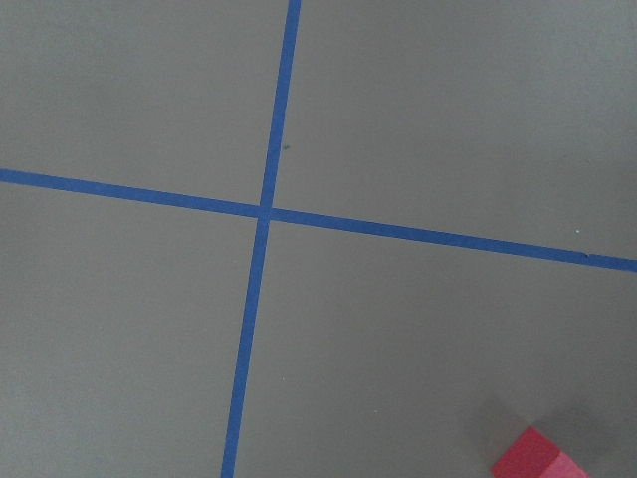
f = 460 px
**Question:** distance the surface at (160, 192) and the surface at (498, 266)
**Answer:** 28.3 centimeters.

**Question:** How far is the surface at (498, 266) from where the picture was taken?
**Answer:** 38.3 centimeters.

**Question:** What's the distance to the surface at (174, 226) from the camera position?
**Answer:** 37.4 centimeters.

